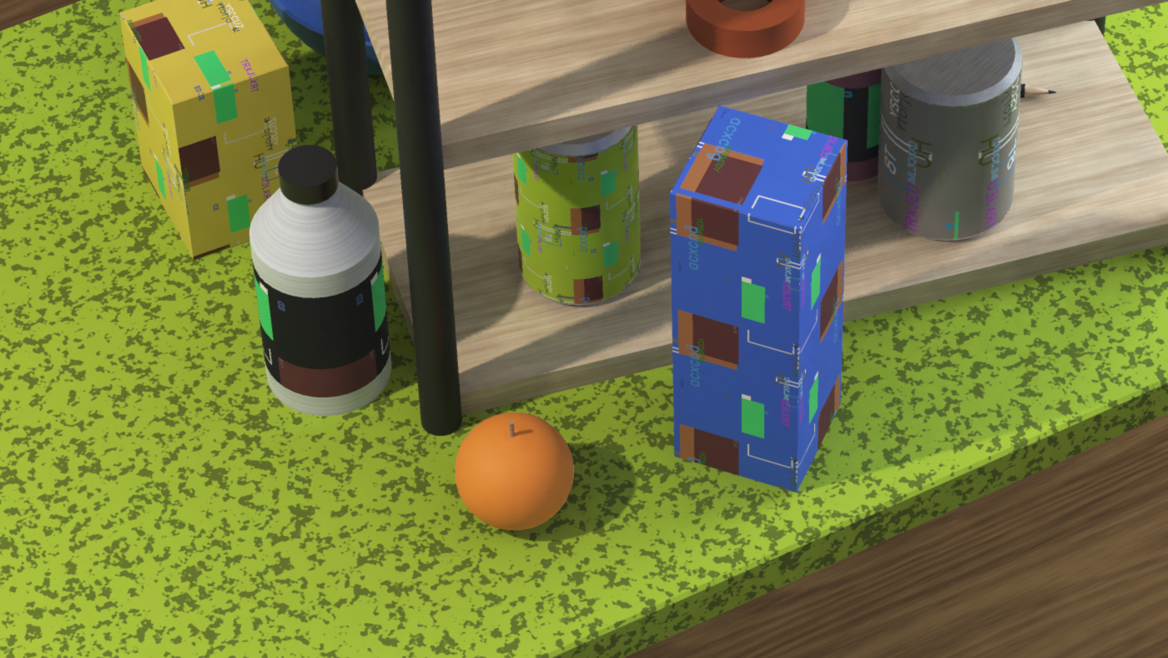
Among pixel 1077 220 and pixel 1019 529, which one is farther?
pixel 1019 529

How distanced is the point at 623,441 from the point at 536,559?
91mm

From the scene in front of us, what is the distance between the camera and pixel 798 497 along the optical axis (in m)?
2.244

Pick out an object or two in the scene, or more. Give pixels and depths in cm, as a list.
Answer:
- can [950,140]: 227.8 cm

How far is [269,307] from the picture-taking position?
7.362 ft

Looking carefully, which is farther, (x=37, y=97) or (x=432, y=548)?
(x=37, y=97)

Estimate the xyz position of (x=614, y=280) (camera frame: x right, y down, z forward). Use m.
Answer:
(0.016, -0.026, 2.305)

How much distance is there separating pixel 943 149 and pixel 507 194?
0.249 m

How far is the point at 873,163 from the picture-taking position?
93.13 inches

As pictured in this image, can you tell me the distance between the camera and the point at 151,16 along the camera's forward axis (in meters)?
2.324

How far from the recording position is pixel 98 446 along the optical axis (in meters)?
2.281

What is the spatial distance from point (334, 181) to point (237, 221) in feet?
0.580

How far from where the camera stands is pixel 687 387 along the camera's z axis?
221.9cm

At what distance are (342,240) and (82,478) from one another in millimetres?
194

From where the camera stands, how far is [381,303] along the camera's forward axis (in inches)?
89.02

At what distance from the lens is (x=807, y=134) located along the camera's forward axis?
7.023ft

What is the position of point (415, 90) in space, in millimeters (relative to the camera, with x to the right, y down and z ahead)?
(-81, -115, 2090)
